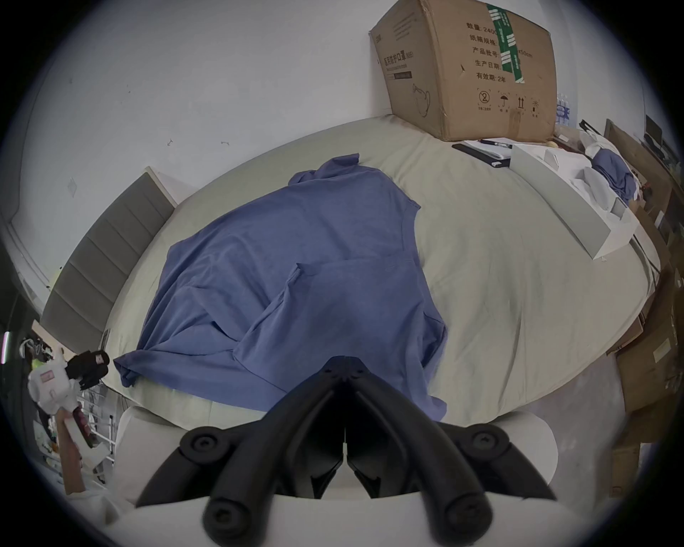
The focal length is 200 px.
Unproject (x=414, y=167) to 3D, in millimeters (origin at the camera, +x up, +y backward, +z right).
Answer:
(232, -384, 159)

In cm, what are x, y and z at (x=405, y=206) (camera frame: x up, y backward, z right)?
(10.9, -30.7, 10.3)

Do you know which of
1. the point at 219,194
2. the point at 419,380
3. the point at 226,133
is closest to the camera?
the point at 419,380

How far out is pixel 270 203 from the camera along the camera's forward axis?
0.405m

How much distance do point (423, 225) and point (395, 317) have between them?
15.1 cm

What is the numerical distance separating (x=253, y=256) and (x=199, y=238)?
0.267 meters

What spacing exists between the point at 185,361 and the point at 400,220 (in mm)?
385

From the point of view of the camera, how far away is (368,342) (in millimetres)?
192

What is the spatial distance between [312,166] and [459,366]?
583 mm

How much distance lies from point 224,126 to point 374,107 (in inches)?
32.33

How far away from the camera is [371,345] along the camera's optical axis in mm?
189

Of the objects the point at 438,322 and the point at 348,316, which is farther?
the point at 348,316

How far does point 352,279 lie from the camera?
0.800ft

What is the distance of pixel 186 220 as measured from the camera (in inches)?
26.44

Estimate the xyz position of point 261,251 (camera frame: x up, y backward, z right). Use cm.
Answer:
(3.7, -32.3, -13.5)

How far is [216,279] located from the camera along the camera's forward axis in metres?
0.303

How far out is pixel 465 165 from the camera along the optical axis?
1.148 feet

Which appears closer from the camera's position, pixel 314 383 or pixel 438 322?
pixel 314 383

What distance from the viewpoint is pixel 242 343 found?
0.212 m

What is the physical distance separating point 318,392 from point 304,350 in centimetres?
13.4

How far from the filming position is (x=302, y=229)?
1.093 feet

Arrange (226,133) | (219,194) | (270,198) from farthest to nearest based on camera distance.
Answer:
(226,133)
(219,194)
(270,198)

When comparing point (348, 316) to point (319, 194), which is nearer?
point (348, 316)
